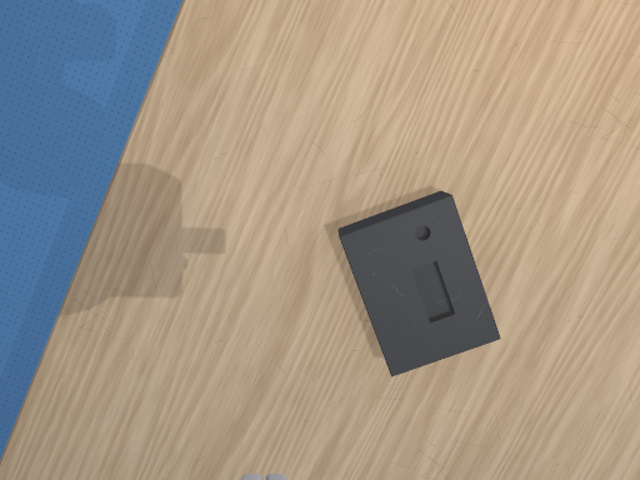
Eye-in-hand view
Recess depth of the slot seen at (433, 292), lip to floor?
0.6 centimetres.
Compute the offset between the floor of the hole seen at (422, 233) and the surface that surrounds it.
0.6 centimetres.
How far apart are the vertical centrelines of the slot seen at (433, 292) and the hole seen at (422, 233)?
3.0 centimetres.
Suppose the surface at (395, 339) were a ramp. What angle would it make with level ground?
0°.
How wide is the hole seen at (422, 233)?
0.8 centimetres.
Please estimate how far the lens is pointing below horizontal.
81°.
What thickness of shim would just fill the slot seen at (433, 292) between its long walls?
1.3 centimetres.
